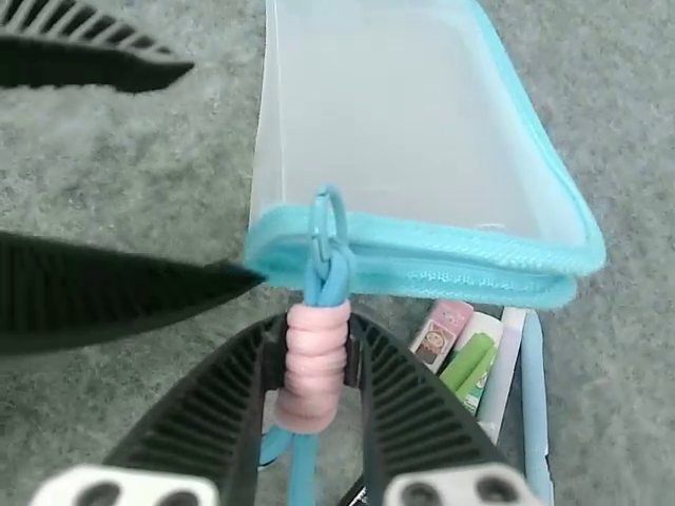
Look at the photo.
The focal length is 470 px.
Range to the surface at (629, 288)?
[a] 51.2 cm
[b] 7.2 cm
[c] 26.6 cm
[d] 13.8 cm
c
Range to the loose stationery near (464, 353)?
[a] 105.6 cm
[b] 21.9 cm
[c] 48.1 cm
b
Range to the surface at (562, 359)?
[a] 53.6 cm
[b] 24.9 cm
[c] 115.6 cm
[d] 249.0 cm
b
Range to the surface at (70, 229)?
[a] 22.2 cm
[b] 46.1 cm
a
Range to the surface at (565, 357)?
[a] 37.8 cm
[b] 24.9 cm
b
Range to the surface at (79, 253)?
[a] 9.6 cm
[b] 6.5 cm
a
